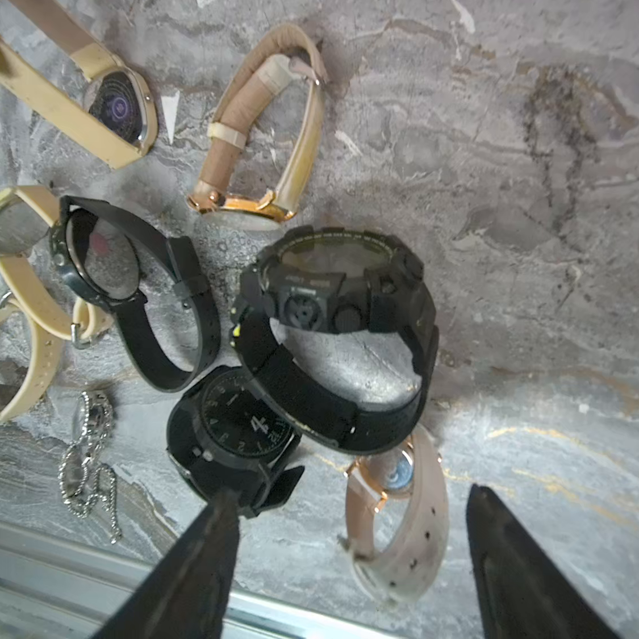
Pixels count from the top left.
The Euclidean distance from the round-dial watch at (233, 443) to the tan-strapped watch at (271, 69) measures 133 mm.
Physically, the tan-strapped watch at (271, 69) is about 67 mm in length.
